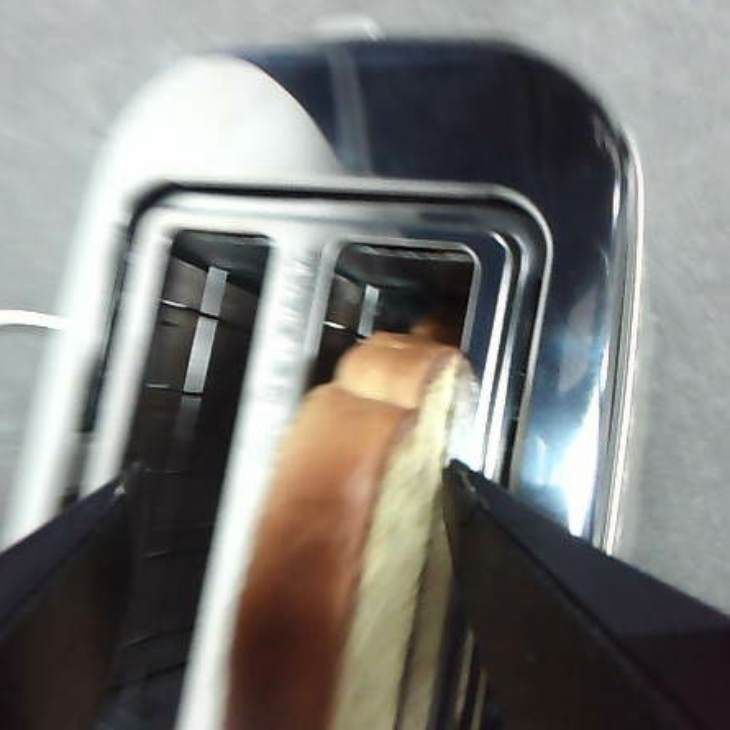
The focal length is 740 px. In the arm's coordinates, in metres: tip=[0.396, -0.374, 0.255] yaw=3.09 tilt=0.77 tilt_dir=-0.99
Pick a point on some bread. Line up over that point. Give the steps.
Bread: at (317, 601)
Spot straight below the gripper: (302, 516)
Gap right in the picture ≈ 0.004 m
Gap up in the picture ≈ -0.013 m
Picture right, in the arm's axes = (cos(yaw), sin(yaw)) = (cos(3.09), sin(3.09)) = (-0.999, 0.052)
Picture up, in the arm's axes = (-sin(yaw), cos(yaw)) = (-0.052, -0.999)
Move = gap right × picture right + gap up × picture up = 0.004 × (-0.999, 0.052) + (-0.013) × (-0.052, -0.999) = (-0.003, 0.013) m
Target = tip + move = (0.396, -0.374) + (-0.003, 0.013) = (0.393, -0.361) m
Distance to move = √((-0.003)² + 0.013²) = 0.013 m
Lined up to begin with (within 0.02 m)? 0.013 < 0.02, so yes
